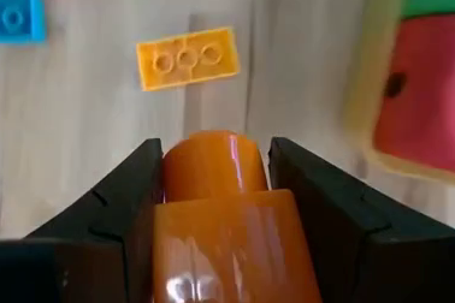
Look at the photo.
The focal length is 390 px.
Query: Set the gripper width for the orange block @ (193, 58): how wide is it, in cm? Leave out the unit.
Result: 3.1
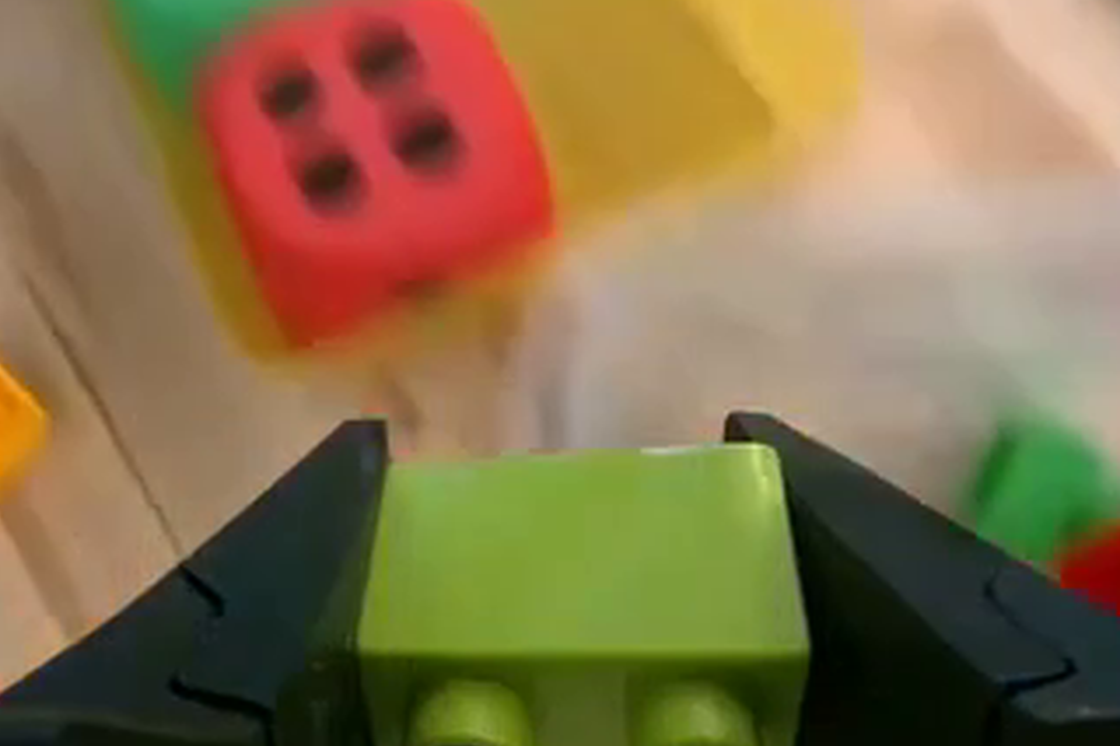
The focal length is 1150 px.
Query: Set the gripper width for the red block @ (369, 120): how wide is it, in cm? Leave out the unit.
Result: 7.8
